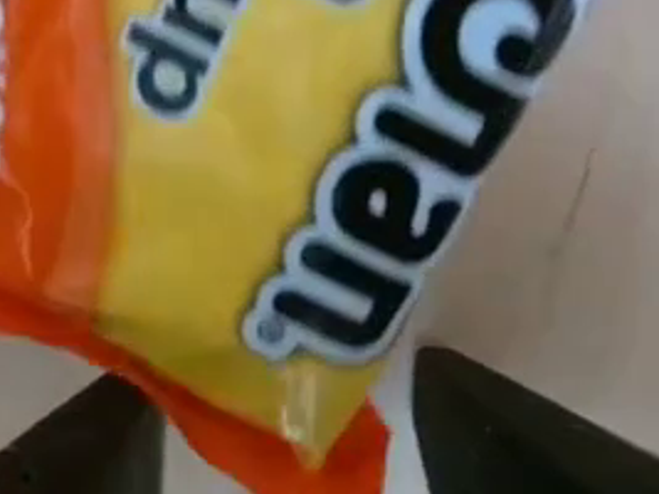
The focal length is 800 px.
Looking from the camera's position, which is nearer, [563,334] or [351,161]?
[351,161]

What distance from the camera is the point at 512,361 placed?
11.2cm

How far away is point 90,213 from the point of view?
0.076 metres

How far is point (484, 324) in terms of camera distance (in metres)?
0.111

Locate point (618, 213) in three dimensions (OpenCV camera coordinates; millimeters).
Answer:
(36, -4, 106)

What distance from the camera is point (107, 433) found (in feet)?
0.249

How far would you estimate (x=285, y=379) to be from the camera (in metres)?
0.080

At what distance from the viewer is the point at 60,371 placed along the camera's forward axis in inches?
4.58

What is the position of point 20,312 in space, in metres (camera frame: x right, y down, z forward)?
(-0.032, 0.007, 0.079)

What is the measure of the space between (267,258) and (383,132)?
0.052 ft

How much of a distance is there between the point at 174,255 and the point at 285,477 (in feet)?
0.091

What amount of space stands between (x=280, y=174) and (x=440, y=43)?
0.058 ft

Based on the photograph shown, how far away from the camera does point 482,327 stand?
4.39 inches

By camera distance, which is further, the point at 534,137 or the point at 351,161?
the point at 534,137

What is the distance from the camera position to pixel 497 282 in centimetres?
11.0

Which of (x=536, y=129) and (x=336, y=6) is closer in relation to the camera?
(x=336, y=6)

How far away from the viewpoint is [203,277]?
7.7 centimetres

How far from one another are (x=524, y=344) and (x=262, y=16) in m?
0.062

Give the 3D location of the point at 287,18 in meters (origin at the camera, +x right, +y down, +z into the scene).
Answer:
(-0.004, -0.020, 0.069)

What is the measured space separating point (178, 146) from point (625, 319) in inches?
2.61

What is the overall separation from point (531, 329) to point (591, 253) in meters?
0.012
